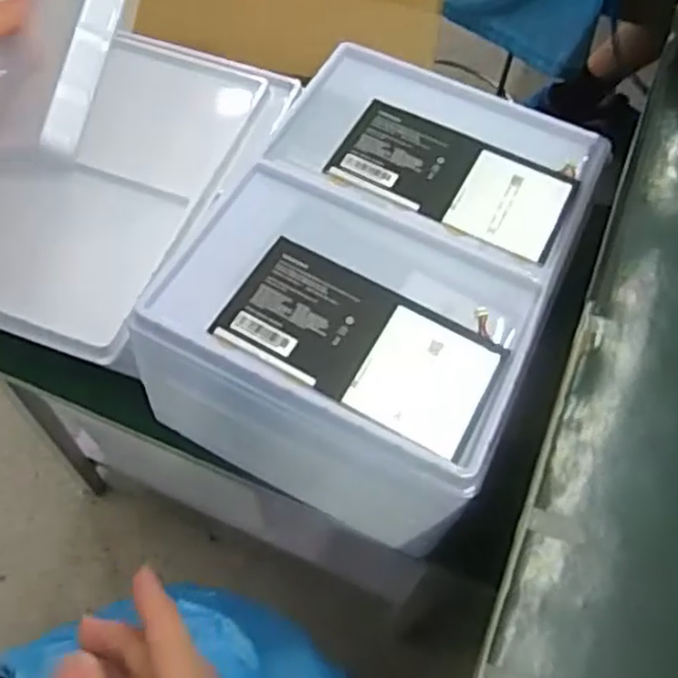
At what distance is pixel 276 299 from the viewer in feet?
1.562

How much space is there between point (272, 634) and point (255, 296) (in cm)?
24.1

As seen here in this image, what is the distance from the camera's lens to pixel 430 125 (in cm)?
57.7

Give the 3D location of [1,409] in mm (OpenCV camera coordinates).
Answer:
(-541, 113, 1123)

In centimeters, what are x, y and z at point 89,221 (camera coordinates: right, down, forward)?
(-21.6, -10.2, 60.6)

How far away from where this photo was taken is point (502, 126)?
22.89 inches

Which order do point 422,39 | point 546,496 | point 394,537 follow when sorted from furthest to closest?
1. point 422,39
2. point 394,537
3. point 546,496

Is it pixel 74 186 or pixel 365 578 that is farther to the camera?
pixel 365 578

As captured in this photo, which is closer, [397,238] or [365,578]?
[397,238]

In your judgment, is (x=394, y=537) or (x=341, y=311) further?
(x=394, y=537)

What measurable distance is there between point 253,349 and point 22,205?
0.937ft

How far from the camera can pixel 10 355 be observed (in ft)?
2.007

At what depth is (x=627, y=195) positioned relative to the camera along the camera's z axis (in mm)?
450

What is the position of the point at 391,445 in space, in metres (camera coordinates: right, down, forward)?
(0.030, 0.062, 0.429)

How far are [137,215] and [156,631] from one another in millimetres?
431

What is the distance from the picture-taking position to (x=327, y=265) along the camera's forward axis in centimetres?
49.5

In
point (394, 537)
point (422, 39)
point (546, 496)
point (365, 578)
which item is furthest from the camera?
point (365, 578)

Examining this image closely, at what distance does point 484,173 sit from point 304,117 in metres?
0.150

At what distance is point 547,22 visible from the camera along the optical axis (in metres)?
1.002

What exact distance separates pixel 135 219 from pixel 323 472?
0.280m

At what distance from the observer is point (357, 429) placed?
434mm

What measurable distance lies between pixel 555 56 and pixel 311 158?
64.4 centimetres

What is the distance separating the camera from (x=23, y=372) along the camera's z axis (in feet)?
2.002
